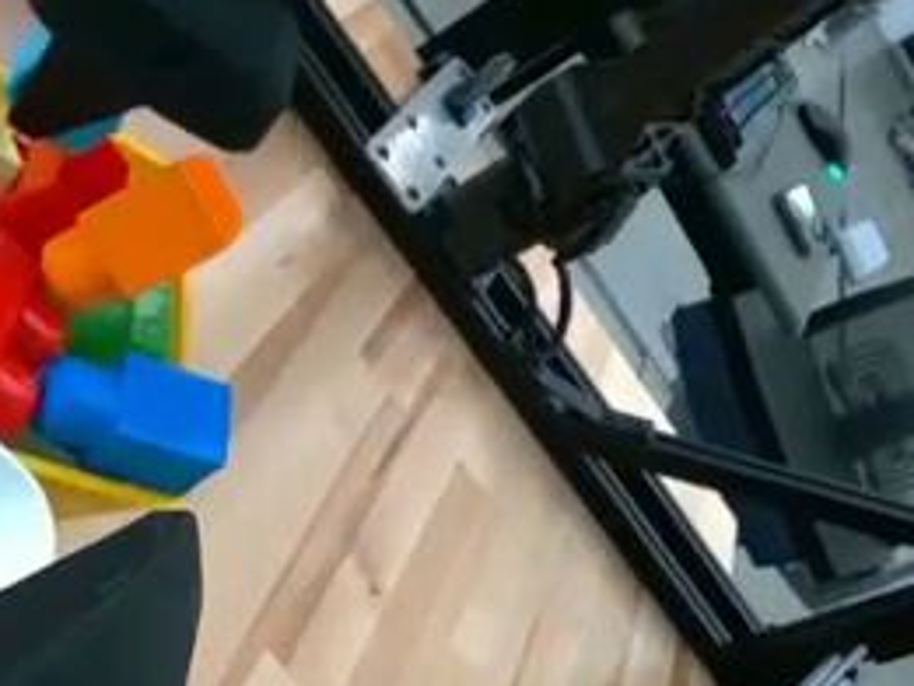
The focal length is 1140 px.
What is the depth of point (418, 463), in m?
0.616
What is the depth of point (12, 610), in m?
0.082
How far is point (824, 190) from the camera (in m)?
1.441
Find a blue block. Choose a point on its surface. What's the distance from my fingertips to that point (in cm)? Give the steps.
Where the fingertips would meet: at (580, 552), depth: about 11.0 cm
Blue block: at (134, 414), depth: about 35.3 cm
Ahead = object depth - fingertip depth = 35.3 - 11.0 = 24.3 cm
Right of the fingertips: about -11.6 cm
Down from the fingertips: about 0.0 cm
Distance = sqrt(ahead^2 + right^2 + down^2) = sqrt(24.3^2 + (-11.6)^2 + 0.0^2) = 26.9 cm
